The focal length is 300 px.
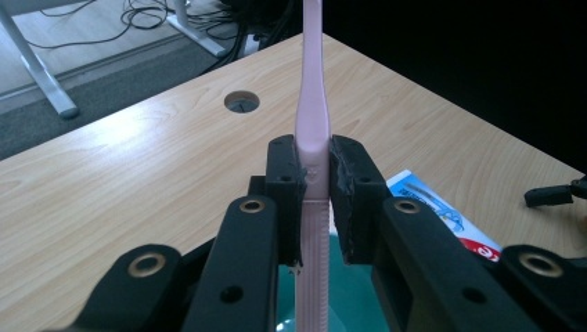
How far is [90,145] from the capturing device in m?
0.34

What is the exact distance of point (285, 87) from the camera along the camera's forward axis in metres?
0.45

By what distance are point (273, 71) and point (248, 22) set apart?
1.31 m

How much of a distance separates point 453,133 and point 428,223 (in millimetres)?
404

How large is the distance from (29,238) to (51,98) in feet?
3.94

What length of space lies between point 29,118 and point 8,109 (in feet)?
0.32

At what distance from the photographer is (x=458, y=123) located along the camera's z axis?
1.424ft

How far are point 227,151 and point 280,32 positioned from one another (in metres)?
1.24

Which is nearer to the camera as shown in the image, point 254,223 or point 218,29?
point 254,223

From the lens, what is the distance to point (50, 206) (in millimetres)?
291

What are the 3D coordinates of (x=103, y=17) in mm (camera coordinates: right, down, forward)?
(-1053, -824, 1646)

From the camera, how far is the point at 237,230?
0.07 m

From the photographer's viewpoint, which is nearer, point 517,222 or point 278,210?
point 278,210

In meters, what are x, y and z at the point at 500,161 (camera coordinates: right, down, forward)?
(0.273, -0.007, 0.394)

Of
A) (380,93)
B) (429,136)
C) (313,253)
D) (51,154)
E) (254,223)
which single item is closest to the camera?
(254,223)

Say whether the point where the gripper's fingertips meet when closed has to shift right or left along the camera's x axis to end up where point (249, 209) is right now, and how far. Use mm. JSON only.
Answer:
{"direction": "left", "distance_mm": 21}

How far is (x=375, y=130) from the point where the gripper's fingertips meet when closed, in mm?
316

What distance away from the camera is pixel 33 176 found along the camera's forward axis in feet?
1.02

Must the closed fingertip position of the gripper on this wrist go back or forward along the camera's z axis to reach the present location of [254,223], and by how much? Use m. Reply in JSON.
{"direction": "back", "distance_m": 0.042}

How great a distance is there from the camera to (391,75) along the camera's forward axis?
495 millimetres

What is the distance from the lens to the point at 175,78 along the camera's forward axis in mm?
1412

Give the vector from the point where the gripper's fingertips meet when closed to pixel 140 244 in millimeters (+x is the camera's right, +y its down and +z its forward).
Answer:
(-152, 70, 165)

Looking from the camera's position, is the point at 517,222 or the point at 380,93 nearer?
the point at 517,222

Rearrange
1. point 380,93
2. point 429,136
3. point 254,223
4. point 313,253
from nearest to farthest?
1. point 254,223
2. point 313,253
3. point 429,136
4. point 380,93

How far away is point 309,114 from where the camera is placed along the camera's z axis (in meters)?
0.10

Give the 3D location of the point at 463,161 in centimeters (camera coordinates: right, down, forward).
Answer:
(21.9, -0.7, 38.7)

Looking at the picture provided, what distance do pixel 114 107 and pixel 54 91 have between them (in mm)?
227
